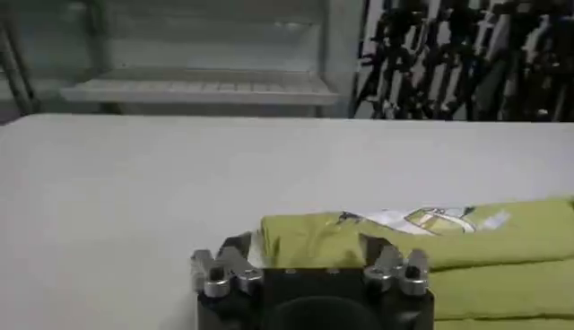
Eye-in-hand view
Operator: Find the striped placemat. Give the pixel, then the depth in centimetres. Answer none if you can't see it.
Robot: none
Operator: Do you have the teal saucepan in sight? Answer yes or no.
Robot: No
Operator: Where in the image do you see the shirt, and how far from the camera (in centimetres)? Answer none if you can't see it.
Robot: (x=314, y=240), 27.3 cm
